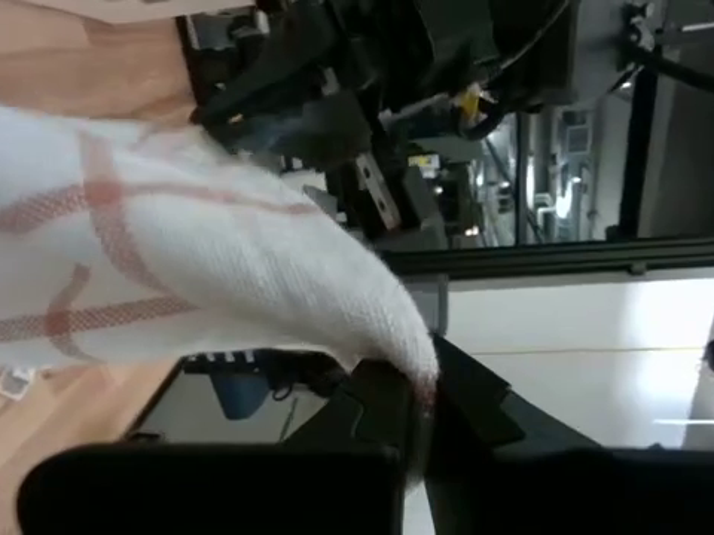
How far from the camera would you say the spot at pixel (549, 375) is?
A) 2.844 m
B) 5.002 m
A) 2.844 m
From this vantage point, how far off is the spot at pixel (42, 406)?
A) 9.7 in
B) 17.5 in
B) 17.5 in
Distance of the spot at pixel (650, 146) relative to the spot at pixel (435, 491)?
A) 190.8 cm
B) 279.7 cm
B) 279.7 cm
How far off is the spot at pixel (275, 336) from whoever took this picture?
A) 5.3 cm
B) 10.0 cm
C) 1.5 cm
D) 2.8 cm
B) 10.0 cm
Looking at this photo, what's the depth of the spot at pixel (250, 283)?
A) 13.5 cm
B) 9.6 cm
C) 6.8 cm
B) 9.6 cm
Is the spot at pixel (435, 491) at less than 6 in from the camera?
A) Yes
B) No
A) Yes
